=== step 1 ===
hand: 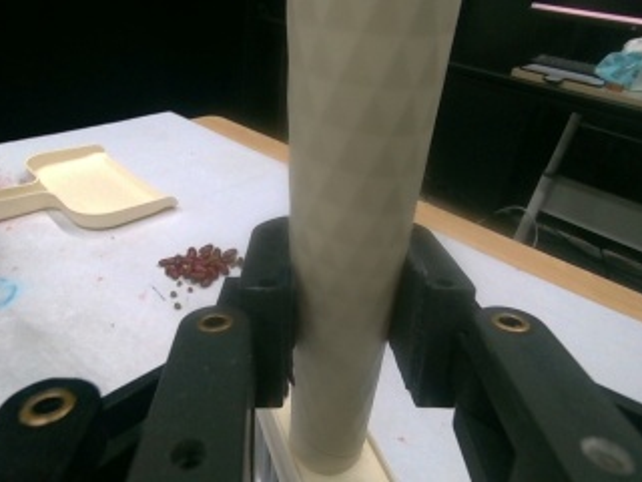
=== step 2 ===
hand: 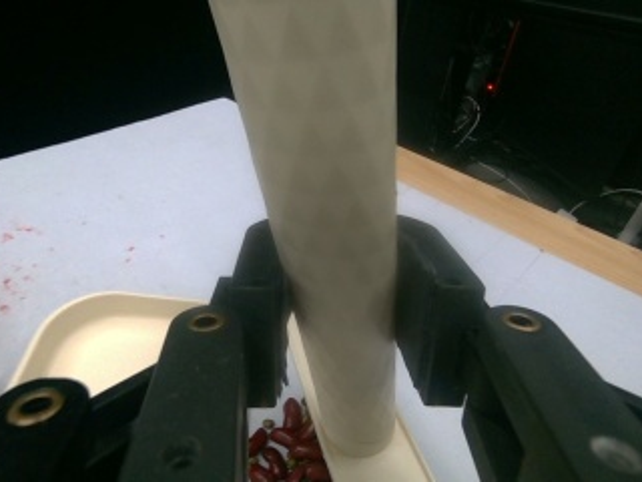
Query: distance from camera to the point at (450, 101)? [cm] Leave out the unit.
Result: 165.9
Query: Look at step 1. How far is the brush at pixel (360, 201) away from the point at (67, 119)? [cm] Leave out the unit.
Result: 112.8
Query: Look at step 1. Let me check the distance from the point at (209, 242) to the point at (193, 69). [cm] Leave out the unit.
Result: 97.8
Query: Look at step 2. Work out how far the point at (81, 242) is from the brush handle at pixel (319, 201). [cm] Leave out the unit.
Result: 28.7
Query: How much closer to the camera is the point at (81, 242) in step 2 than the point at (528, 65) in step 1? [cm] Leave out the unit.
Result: 93.7
